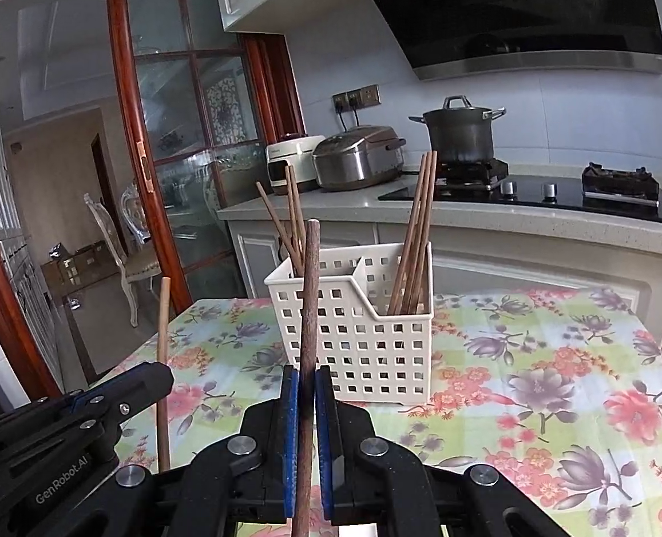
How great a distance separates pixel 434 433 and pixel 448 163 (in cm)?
80.2

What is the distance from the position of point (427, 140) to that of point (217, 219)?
3.277 ft

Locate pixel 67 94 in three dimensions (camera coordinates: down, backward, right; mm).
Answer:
(-2371, -3228, -3348)

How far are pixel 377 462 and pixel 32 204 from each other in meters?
5.898

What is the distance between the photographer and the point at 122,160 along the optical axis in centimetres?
411.4

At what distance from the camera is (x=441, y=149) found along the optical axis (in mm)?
921

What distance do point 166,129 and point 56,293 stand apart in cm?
417.9

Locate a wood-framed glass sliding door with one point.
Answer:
(173,107)

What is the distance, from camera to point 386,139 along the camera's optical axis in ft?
3.951

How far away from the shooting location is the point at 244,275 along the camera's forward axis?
1.486 meters

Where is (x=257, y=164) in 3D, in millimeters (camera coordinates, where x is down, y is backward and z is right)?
(-538, -1730, -367)

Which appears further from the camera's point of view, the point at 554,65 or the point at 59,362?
the point at 59,362

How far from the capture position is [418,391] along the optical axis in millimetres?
324

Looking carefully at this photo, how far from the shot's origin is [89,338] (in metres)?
2.393

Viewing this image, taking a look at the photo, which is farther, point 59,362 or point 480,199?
point 59,362

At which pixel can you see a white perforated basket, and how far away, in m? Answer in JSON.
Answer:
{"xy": [359, 347], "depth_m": 0.320}

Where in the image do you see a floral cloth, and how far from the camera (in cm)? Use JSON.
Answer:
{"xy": [558, 400], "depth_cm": 28.9}

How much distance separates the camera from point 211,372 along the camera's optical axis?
446mm

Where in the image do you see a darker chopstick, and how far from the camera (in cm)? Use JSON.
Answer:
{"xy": [310, 303], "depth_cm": 15.1}

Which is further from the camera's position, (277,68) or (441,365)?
(277,68)

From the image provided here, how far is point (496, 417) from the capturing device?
11.55 inches
